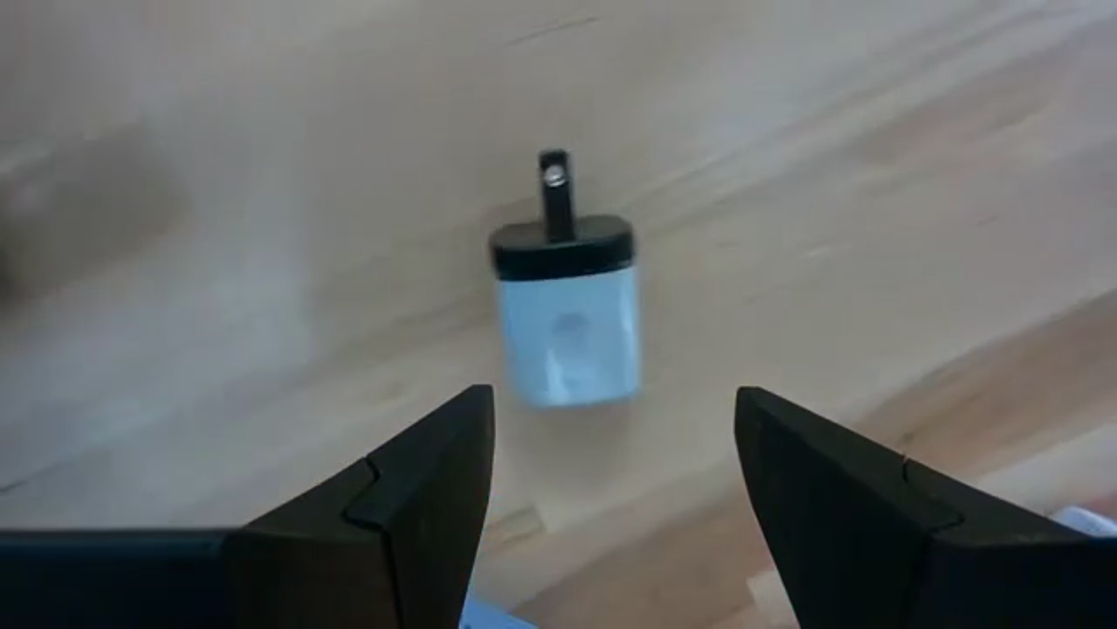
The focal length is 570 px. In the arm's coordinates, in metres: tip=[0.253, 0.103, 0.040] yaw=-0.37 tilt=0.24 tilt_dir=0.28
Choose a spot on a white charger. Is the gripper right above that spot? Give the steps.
White charger: pixel (568, 315)
Going straight down, the gripper lands at: (602, 402)
Error right in the picture: about -0.007 m
Error up in the picture: about 0.019 m
Picture right, in the arm's axes = (cos(yaw), sin(yaw)) = (cos(-0.37), sin(-0.37)) = (0.932, -0.362)
Picture up, in the arm's axes = (-sin(yaw), cos(yaw)) = (0.362, 0.932)
Move = error right * picture right + error up * picture up = -0.007 * (0.932, -0.362) + 0.019 * (0.362, 0.932) = (0.000, 0.020) m
Goal = tip + move = (0.253, 0.103) + (0.000, 0.020) = (0.253, 0.123) m
Length of the move = sqrt(0.000^2 + 0.020^2) = 0.02000 m
Lined up (within 0.02 m)? 0.02000 >= 0.02, so no
